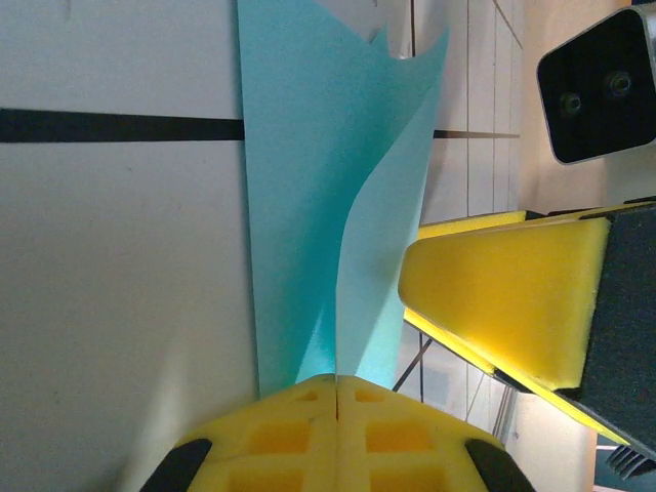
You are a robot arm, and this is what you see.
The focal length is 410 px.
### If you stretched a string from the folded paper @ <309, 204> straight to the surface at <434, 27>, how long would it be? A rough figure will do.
134 mm

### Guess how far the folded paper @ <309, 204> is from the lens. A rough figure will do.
101 mm

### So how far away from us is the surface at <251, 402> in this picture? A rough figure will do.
88 mm

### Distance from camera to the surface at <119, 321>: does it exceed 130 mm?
No

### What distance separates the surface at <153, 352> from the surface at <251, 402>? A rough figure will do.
30 mm

